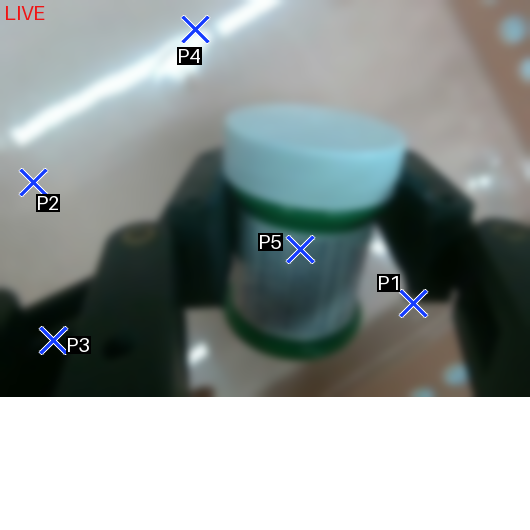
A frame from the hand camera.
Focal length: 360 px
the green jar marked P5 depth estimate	8.5 centimetres.
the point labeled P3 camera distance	6.7 centimetres.
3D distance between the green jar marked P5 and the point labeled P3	5.2 centimetres.
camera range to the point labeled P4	12.9 centimetres.
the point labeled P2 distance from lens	13.0 centimetres.
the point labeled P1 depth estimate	13.9 centimetres.
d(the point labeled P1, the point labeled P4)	13.2 centimetres.
